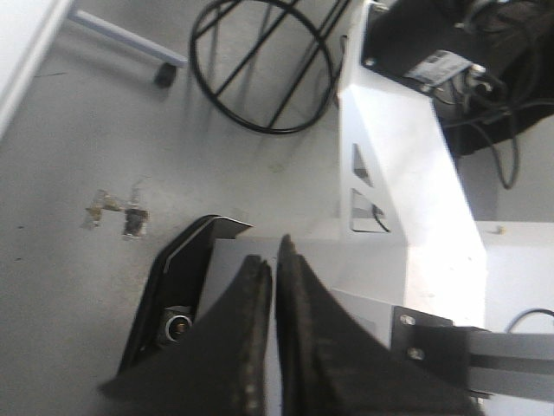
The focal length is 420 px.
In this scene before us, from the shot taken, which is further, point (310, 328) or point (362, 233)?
point (362, 233)

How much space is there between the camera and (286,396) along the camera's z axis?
90 mm

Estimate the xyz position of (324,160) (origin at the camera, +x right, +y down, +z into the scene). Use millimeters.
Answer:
(145, -87, 1319)

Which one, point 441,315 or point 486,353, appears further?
point 441,315

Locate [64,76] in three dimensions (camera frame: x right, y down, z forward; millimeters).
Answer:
(-520, -273, 1043)

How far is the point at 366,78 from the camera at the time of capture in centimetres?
42.8

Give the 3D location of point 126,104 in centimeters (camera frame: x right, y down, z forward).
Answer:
(-38.7, -21.6, 109.4)

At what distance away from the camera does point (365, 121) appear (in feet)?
1.442

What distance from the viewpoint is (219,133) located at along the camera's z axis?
1.186 metres

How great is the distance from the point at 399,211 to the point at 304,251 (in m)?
0.219

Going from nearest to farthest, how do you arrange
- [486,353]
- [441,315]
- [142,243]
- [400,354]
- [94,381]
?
[486,353] → [400,354] → [441,315] → [94,381] → [142,243]

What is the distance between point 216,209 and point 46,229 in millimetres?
394

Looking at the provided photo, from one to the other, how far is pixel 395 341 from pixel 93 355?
773 mm

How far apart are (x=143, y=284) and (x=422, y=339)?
0.780 m

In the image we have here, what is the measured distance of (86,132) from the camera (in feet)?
3.384

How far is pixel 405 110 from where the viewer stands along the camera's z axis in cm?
45.2

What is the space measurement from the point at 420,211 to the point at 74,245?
2.539 feet

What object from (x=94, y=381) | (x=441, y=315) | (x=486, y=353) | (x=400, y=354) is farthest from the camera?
(x=94, y=381)

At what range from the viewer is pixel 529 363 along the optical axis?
273mm

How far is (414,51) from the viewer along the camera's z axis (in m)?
0.401

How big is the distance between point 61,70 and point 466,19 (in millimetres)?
984

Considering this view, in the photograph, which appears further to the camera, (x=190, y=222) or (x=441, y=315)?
(x=190, y=222)

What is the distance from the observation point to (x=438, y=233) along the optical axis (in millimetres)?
521
